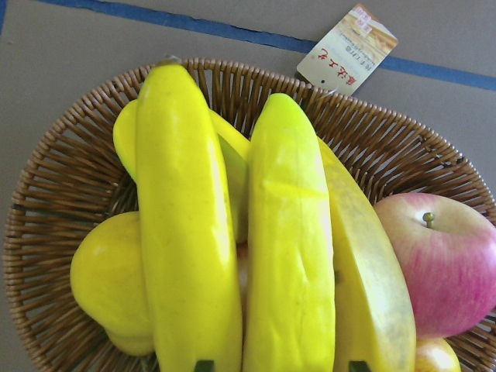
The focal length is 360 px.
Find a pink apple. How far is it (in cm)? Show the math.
Position in the image: (446, 259)
Endpoints: (427, 194), (471, 327)
Size in pixels = √((471 − 427)² + (327 − 194)²) = 140 px
Physical size ≈ 7.5 cm
Distance from the camera = focal length × physical size / size in pixels = 360 × 7.5 / 140 = 19.3 cm
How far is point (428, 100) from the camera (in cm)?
27.0
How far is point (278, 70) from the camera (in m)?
0.262
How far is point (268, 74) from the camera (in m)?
0.215
